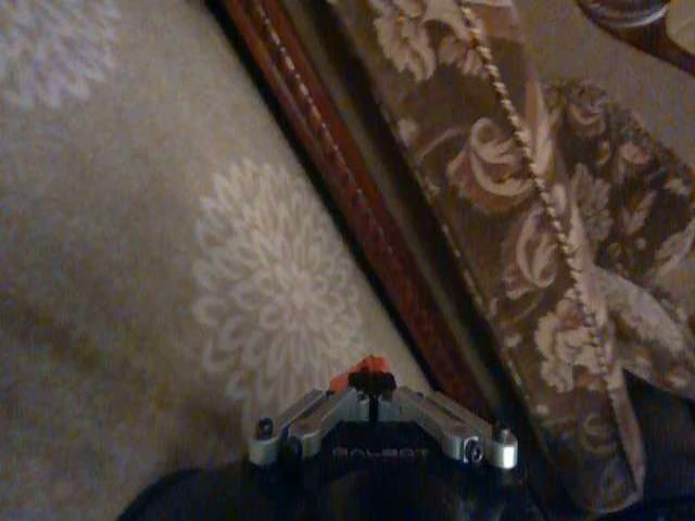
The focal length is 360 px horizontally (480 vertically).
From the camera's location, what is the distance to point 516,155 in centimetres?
56.9

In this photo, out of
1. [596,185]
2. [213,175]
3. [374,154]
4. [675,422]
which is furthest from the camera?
[596,185]

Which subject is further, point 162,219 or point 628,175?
point 628,175

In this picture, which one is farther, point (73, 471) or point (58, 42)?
point (58, 42)

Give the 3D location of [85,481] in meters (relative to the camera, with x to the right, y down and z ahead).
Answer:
(-0.268, 0.163, 0.350)

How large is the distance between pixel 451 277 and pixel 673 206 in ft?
3.365

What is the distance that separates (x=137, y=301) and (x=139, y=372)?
6.7 centimetres

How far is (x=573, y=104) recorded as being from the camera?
112.2cm

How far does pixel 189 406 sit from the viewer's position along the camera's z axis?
45.5 centimetres

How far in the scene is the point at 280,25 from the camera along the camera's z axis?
0.602 meters

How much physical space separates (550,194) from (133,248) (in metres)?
0.640

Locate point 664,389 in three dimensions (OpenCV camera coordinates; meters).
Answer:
(0.908, 0.273, 1.024)

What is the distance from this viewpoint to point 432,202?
0.619 metres

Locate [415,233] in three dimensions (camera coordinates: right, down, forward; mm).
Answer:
(135, -49, 760)

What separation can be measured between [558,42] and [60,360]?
4.926 ft

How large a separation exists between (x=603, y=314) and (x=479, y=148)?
0.416 m

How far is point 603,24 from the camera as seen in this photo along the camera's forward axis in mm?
1266

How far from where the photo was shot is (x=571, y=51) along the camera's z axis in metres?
1.250

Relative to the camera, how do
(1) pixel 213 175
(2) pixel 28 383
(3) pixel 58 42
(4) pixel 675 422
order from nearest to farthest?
(2) pixel 28 383 → (3) pixel 58 42 → (1) pixel 213 175 → (4) pixel 675 422

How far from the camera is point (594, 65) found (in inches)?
50.12

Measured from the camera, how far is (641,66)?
129.1 cm

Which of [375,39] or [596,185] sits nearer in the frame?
[375,39]

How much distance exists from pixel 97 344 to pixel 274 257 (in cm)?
31.2
